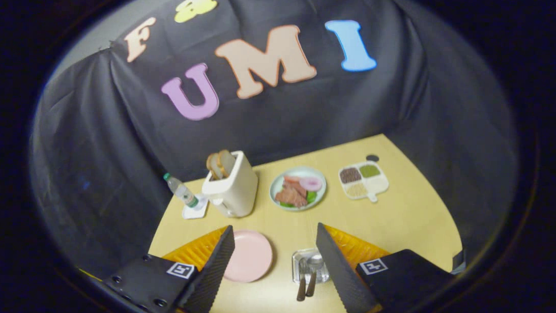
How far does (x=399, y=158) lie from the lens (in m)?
0.55

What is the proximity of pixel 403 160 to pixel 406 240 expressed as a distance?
14.92 inches

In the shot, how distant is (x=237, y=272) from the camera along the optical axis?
35.6 cm

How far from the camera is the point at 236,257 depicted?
40.2 centimetres

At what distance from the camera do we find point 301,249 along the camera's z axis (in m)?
0.39

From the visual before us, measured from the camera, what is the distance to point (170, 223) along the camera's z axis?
0.60 m

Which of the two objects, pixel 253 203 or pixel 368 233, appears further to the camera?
pixel 253 203

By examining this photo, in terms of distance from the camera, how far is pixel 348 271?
0.208 feet

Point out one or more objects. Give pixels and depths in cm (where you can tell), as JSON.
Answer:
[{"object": "yellow table", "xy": [405, 223], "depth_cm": 33.2}, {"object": "small wire cutlery holder", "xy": [296, 271]}, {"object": "white toaster", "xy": [235, 190], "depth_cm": 48.9}, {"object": "water bottle", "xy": [180, 191]}, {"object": "pink plate", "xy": [250, 255], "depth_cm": 40.4}]

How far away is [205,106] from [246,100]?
0.655ft

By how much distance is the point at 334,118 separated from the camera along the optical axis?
0.71m

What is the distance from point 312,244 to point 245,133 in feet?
2.02

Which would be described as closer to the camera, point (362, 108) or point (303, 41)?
point (303, 41)

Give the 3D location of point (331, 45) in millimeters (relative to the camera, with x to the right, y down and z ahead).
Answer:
(218, -520, 504)

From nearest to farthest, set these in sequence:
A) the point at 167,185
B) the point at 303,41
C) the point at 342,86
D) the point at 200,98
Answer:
the point at 303,41, the point at 342,86, the point at 200,98, the point at 167,185

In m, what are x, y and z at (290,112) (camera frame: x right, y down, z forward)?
(0.056, -0.223, 0.708)

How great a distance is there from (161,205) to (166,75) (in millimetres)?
974

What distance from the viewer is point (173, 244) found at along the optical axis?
1.598 feet
